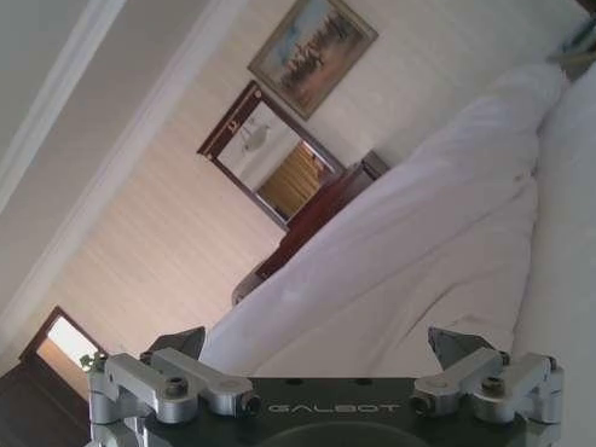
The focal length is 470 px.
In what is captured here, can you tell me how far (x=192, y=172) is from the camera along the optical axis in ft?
12.75

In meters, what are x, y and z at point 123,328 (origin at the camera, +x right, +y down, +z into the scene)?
(-1.657, 0.997, 4.479)

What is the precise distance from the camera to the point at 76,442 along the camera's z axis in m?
4.59

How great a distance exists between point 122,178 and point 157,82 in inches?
35.92

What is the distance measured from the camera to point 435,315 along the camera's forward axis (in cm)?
60.7

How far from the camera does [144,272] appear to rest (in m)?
4.26

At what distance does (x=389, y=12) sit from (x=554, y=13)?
1013mm

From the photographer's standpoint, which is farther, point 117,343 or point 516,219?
point 117,343

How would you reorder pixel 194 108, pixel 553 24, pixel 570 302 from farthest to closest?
pixel 194 108, pixel 553 24, pixel 570 302

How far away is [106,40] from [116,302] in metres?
2.52

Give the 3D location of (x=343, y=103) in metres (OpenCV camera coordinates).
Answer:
(0.331, -0.869, 3.433)

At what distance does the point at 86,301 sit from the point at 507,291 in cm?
453.6

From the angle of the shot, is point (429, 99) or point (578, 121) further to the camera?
point (429, 99)

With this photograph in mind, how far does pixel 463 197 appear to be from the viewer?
795 millimetres

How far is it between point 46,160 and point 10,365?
284.4 cm

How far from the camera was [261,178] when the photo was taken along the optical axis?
370.0 cm

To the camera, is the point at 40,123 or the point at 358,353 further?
the point at 40,123

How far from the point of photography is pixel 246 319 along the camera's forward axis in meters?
0.63

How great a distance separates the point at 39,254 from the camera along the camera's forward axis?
435.0cm

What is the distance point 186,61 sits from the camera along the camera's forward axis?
3.62 metres

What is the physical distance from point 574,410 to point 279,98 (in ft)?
10.87

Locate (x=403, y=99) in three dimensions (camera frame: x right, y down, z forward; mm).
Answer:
(735, -867, 3323)

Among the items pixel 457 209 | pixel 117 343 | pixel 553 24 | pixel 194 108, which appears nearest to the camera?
pixel 457 209
